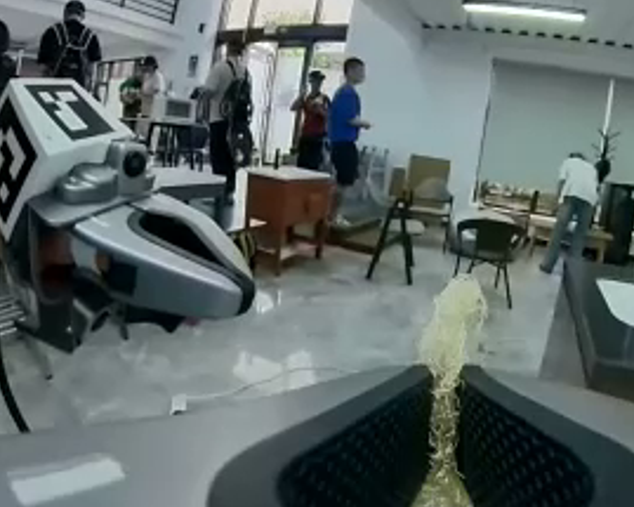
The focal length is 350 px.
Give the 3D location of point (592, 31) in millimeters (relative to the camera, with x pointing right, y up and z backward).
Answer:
(3109, 2653, -2822)

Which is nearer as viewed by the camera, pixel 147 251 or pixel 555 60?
pixel 147 251

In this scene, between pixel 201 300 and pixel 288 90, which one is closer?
pixel 201 300

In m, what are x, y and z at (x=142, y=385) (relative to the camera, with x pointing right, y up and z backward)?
(-0.816, -0.601, -1.681)

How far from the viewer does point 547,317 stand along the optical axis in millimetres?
2236

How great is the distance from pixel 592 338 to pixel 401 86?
5.087 m

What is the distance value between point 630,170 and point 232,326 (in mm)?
4887

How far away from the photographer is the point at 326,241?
3.776 metres

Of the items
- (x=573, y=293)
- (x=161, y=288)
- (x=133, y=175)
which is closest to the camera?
(x=161, y=288)

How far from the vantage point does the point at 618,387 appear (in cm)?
50.8

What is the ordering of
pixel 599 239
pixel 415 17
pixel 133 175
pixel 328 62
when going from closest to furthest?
1. pixel 133 175
2. pixel 599 239
3. pixel 415 17
4. pixel 328 62

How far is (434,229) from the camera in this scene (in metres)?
4.226

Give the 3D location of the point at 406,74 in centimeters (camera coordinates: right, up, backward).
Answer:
(120.0, 266.0, -477.3)

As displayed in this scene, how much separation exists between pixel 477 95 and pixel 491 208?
165.0cm

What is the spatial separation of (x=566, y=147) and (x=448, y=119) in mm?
1759

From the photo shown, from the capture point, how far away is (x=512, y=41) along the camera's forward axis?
3.776 meters

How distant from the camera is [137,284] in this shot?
206 mm

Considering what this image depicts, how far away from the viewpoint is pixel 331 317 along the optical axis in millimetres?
2357

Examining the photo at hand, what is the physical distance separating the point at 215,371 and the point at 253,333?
1.246ft

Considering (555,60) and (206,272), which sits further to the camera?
(555,60)

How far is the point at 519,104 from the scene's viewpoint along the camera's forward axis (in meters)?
4.083

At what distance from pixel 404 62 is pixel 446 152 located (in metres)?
1.538

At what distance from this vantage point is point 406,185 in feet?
16.696
